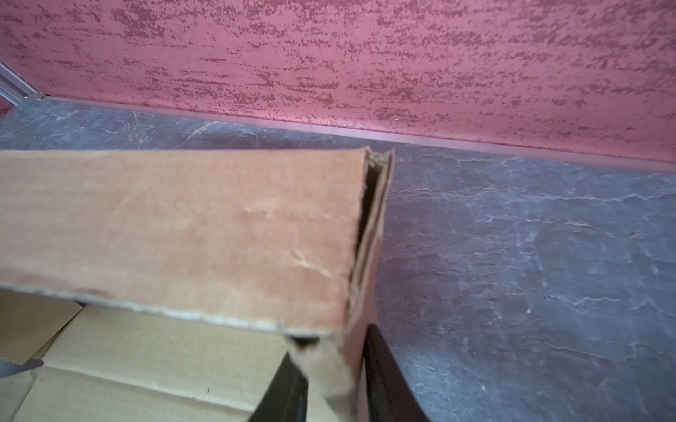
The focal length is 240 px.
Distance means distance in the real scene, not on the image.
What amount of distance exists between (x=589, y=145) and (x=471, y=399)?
0.262 metres

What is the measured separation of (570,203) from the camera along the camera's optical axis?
210 millimetres

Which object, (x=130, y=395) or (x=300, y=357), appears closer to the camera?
(x=300, y=357)

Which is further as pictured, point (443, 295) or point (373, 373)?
point (443, 295)

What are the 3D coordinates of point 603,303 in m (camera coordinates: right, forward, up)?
(0.196, 0.171, -0.067)

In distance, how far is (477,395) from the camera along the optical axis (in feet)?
0.513

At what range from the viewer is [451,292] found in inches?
7.44

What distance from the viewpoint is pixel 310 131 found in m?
0.298

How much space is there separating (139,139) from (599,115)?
538 millimetres

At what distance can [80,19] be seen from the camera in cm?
30.2

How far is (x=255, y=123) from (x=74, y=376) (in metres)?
0.287

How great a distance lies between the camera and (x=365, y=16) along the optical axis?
0.206 metres

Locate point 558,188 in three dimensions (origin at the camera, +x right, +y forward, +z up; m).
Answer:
(0.206, 0.218, 0.014)

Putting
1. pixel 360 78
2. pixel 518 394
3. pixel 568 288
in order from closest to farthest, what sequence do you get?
pixel 518 394
pixel 568 288
pixel 360 78

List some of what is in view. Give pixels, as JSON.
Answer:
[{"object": "folded side wall", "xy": [183, 226]}]

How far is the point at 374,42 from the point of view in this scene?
221 mm

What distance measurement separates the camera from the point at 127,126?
362 millimetres

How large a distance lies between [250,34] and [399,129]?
194 millimetres
